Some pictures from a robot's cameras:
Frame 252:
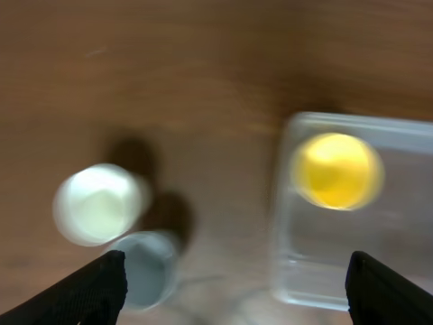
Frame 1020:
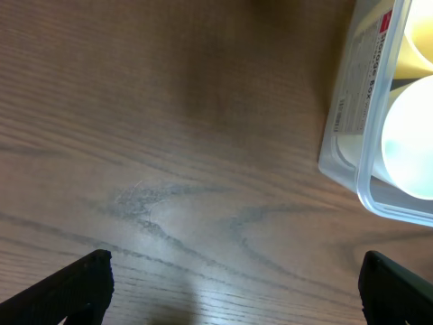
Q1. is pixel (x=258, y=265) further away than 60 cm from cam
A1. No

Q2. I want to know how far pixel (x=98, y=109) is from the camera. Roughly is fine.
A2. 25 cm

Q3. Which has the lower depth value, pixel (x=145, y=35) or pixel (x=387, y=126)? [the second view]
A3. Pixel (x=387, y=126)

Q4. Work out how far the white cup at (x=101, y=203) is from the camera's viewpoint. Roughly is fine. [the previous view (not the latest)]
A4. 34 cm

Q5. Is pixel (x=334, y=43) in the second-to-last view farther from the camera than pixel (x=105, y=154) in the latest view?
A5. Yes

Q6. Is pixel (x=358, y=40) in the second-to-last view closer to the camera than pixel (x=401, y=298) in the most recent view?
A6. No

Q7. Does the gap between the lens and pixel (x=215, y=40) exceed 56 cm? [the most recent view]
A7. No

